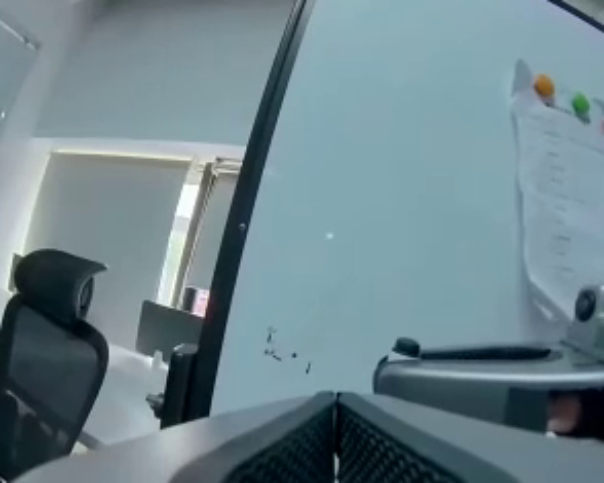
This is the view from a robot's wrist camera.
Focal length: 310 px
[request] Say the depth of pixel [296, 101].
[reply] 11.1 in.
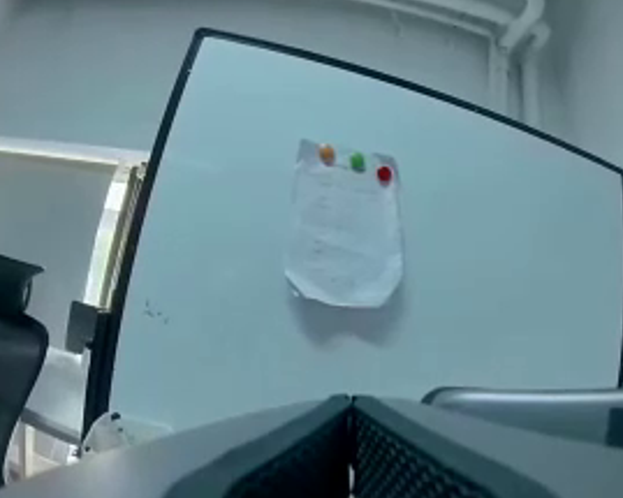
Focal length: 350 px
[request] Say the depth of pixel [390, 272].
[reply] 24.1 in.
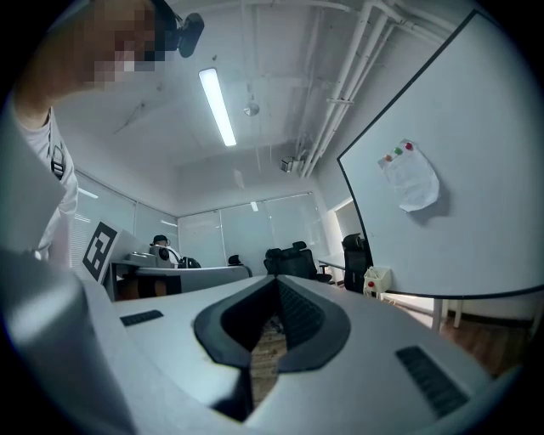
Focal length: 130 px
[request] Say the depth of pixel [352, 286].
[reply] 48.7 in.
